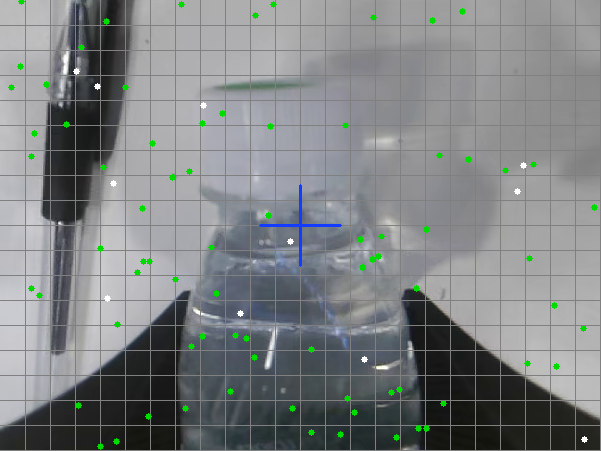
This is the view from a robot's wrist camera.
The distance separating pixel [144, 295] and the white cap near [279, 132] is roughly 2.5 inches.
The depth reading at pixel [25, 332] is 5.6 inches.
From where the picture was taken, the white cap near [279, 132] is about 4.6 inches away.
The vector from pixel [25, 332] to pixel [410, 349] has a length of 4.6 inches.
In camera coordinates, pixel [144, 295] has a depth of 5.4 inches.
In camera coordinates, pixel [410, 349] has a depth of 3.9 inches.
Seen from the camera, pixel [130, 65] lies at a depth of 4.5 inches.
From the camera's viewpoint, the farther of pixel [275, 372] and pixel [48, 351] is pixel [48, 351].
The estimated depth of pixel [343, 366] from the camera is 3.4 inches.
